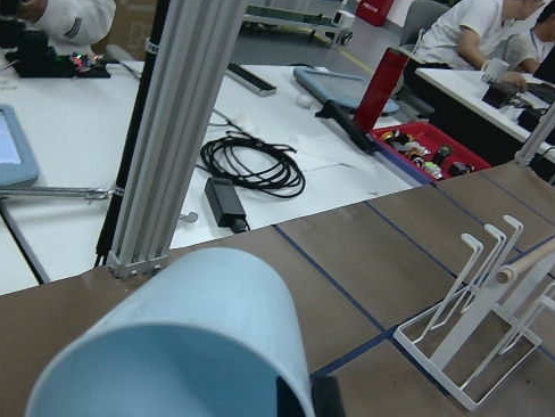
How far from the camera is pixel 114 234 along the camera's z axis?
0.57 meters

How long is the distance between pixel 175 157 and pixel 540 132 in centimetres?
115.3

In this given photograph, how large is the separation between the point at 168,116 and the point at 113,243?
0.520ft

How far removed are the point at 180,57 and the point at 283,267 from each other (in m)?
0.37

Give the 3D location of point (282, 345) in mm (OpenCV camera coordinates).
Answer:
(1, 37, 142)

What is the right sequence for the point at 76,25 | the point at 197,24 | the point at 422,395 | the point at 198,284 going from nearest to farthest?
the point at 198,284 < the point at 197,24 < the point at 422,395 < the point at 76,25

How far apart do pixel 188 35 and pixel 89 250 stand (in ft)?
1.39

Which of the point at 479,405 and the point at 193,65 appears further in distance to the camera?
the point at 479,405

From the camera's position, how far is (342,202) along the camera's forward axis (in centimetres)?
118.6

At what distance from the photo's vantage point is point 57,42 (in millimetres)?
1269

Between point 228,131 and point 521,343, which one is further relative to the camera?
point 228,131

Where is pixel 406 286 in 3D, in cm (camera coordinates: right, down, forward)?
(20.0, 12.1, 81.6)

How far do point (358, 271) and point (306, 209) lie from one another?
0.32m

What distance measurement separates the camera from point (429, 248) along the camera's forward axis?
0.95 meters

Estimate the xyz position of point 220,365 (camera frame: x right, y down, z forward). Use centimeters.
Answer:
(-2.2, 5.9, 19.8)

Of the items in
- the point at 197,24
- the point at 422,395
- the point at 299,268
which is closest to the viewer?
the point at 197,24

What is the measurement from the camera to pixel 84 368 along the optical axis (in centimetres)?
16.9

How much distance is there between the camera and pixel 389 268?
848mm

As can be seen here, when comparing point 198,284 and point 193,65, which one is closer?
point 198,284

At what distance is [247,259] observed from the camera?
7.41 inches

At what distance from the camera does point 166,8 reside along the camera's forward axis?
18.22 inches

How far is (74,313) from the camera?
55.6cm

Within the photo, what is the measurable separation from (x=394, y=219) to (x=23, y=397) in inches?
28.62
